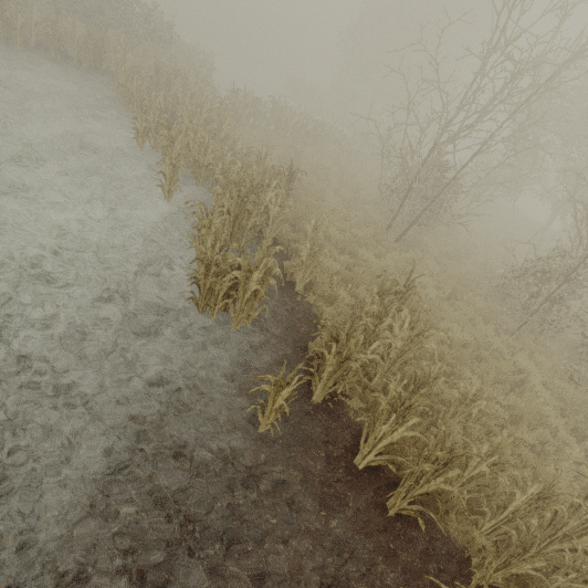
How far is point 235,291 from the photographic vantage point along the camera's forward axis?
6.74 m

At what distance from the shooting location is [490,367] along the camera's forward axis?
8.26 metres

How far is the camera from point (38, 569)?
336 centimetres

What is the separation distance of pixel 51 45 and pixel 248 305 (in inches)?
864

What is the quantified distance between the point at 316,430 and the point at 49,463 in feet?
11.7

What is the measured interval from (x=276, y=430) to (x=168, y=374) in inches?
75.8

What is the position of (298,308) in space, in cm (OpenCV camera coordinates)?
(13, 35, 817)

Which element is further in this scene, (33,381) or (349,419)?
(349,419)

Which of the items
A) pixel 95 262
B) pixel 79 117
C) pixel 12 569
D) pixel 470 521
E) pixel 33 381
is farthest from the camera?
pixel 79 117

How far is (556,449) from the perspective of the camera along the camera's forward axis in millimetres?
7296

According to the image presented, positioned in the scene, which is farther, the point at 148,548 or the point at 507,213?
the point at 507,213

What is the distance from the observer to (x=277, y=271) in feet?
19.9

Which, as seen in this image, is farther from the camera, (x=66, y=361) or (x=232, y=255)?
(x=232, y=255)

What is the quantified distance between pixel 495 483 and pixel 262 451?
13.1 feet

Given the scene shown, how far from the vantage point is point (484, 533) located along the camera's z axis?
494 cm

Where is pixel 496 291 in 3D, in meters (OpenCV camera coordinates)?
(7.34, -0.09, 12.63)

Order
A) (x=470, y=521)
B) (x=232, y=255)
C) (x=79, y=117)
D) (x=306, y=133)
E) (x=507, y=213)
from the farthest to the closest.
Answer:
(x=507, y=213) > (x=306, y=133) > (x=79, y=117) > (x=232, y=255) > (x=470, y=521)

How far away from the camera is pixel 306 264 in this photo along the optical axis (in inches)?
327

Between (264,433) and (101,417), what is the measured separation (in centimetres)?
225

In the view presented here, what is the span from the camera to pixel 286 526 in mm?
4352

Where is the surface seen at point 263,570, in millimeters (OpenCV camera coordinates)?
(-336, 3115, 3914)

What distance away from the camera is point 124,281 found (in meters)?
7.04
